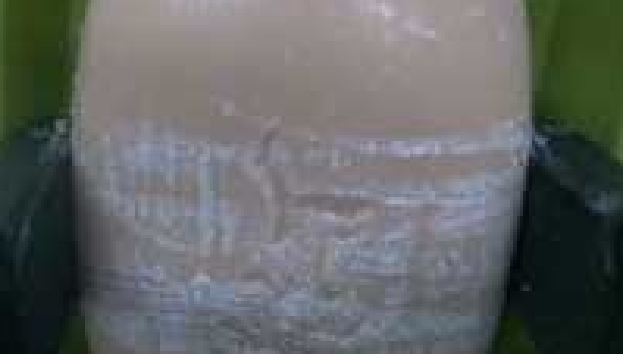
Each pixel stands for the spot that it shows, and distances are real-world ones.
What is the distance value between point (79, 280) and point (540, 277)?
0.05 metres

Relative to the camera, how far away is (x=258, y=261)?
6.7 centimetres

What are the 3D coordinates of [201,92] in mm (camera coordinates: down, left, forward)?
(-8, 10, 61)

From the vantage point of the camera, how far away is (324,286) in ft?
0.23

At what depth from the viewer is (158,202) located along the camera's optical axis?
6.5 cm

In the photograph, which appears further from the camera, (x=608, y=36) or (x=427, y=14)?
(x=608, y=36)

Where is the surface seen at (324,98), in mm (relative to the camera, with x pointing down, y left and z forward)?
(-7, -1, 61)

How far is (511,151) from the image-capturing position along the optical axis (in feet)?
0.24

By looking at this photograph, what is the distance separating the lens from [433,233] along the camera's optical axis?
6.9cm

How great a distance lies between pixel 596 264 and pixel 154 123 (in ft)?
0.15

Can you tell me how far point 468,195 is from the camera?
2.74 inches

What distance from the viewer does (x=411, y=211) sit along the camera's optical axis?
6.8 centimetres

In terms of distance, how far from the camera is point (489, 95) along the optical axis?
0.223 feet

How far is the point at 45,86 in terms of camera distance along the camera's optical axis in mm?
84

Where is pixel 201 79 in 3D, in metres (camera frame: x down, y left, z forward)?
(-0.009, 0.010, 0.060)

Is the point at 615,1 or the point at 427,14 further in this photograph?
the point at 615,1

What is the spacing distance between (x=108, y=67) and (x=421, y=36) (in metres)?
0.03

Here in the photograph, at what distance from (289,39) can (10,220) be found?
0.03m

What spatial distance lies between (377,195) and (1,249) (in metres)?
0.04

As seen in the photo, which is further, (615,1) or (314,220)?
(615,1)

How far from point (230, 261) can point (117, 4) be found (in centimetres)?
2.7
